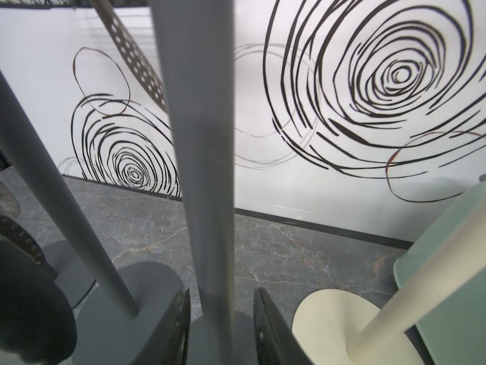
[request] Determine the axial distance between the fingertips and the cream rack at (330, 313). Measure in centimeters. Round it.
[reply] 10 cm
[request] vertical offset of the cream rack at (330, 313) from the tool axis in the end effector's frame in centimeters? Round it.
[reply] down by 17 cm
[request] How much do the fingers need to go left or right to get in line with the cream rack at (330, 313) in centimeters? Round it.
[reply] right by 14 cm
